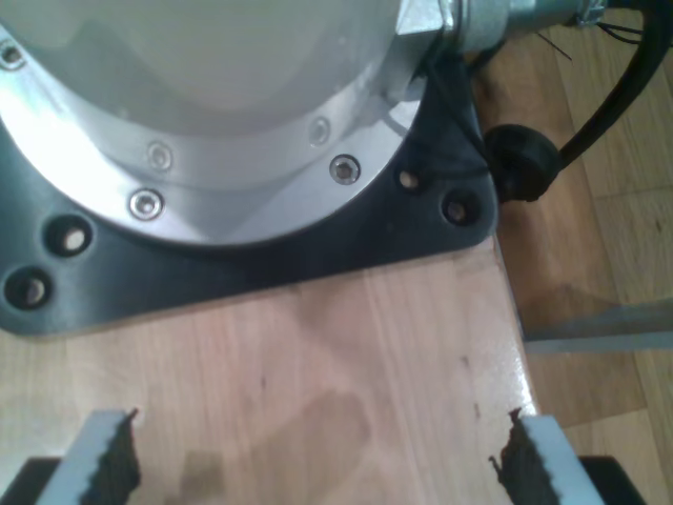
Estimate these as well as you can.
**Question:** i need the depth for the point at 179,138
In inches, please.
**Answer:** 5.4

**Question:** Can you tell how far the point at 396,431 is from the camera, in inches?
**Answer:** 7.3

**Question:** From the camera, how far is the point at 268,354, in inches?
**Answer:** 7.2

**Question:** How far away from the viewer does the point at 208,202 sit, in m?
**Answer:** 0.172

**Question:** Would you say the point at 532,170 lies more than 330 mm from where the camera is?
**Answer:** no

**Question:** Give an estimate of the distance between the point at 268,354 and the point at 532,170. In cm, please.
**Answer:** 9.5

